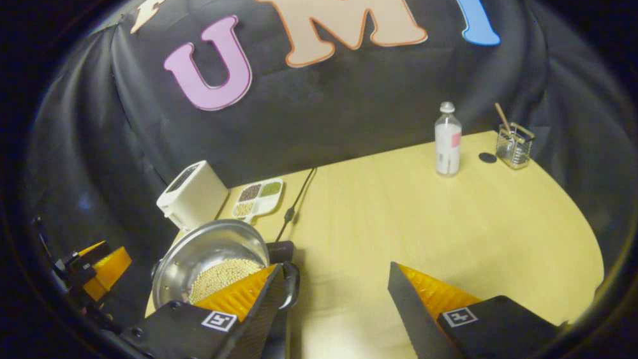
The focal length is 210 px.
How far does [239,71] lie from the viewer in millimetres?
436

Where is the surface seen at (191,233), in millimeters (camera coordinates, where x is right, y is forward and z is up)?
(-263, 346, -121)

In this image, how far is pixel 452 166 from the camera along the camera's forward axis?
409 millimetres

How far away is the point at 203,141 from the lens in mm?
572

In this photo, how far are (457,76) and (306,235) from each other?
0.619m

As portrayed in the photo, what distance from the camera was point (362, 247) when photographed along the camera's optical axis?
14.41 inches

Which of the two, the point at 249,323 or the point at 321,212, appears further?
the point at 321,212

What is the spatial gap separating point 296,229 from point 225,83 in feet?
1.547

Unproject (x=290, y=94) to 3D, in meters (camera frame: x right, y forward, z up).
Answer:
(-0.078, 0.495, 0.253)

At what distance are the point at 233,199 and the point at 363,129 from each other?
479 mm

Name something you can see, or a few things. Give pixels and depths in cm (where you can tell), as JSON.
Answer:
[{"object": "cooktop", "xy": [277, 358]}, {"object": "bottle", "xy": [448, 139], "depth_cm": 37.2}, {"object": "glass holder", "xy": [513, 145]}, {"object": "cable", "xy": [289, 217]}, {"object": "dark cap", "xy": [487, 157], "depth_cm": 42.8}, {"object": "pot", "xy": [206, 250], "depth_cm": 35.2}]

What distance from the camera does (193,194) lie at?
0.512 meters

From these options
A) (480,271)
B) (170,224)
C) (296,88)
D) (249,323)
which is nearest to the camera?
(249,323)

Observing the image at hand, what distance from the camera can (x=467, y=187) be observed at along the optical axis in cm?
38.4

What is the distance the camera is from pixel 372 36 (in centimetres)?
36.2

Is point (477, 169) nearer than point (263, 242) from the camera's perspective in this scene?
No

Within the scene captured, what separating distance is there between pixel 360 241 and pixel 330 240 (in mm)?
65

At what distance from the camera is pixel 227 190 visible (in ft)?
2.205
